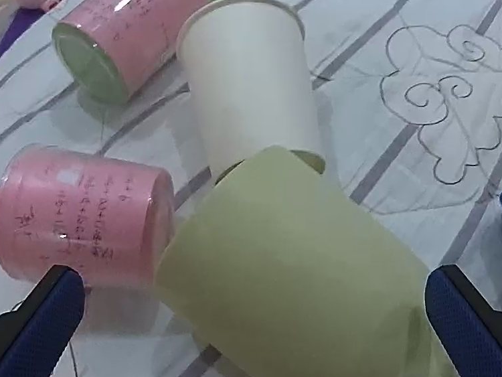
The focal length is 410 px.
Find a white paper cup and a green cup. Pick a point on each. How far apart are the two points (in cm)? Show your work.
White paper cup: at (255, 85), depth ≈ 18.3 cm
Green cup: at (302, 306), depth ≈ 11.5 cm
Difference in the image plane ≈ 7.6 cm
Depth difference = 18.3 − 11.5 = 6.8 cm
Straight-line distance = √(difference in the image plane² + depth difference²) = √(7.6² + 6.8²) = 10.2 cm
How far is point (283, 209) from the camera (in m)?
0.128
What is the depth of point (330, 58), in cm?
27.1
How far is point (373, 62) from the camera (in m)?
0.266
